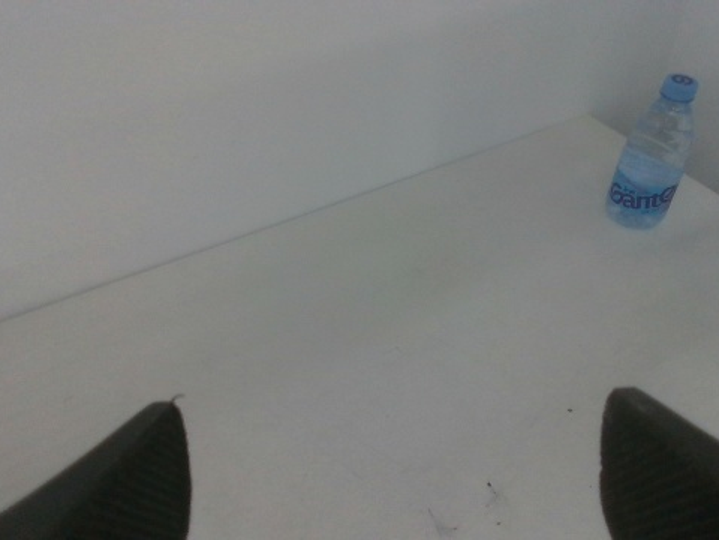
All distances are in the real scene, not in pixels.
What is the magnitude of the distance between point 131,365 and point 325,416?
0.587ft

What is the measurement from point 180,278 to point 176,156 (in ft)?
0.41

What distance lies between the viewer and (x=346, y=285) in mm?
669

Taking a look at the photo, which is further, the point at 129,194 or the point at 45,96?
the point at 129,194

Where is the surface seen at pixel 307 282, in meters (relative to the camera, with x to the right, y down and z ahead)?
(-0.051, 0.013, 0.673)

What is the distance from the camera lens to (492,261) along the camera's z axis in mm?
696

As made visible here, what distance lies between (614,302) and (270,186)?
0.36m

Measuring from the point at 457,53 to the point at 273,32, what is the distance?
0.22 metres

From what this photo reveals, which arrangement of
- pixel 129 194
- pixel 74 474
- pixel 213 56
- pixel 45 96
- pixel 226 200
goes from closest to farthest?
pixel 74 474
pixel 45 96
pixel 213 56
pixel 129 194
pixel 226 200

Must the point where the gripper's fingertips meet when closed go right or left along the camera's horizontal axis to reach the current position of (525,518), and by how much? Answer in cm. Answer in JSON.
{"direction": "right", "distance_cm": 11.3}

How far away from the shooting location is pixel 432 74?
0.72m

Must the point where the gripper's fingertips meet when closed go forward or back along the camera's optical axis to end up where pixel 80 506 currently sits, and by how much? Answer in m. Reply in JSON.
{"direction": "back", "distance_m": 0.036}

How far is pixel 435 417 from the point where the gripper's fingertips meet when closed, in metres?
0.45

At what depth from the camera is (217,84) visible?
23.47 inches

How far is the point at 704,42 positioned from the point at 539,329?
1.722 feet

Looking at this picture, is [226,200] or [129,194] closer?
[129,194]

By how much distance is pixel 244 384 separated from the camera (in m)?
0.58

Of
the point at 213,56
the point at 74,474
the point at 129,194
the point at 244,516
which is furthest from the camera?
the point at 129,194

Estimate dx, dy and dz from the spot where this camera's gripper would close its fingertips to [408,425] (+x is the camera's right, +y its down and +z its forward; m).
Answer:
(0.032, 0.097, 0.431)

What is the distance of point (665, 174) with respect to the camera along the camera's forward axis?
681mm

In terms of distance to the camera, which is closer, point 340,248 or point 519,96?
point 340,248

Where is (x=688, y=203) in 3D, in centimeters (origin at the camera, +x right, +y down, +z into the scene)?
(37.7, -7.6, 76.9)

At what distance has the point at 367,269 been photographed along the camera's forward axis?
0.69 metres

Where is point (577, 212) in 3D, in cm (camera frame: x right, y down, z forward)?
(24.5, -6.5, 75.8)

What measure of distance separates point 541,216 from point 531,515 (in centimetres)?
36.0

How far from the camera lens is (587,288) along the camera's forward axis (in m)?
0.67

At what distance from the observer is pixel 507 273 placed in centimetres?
68.2
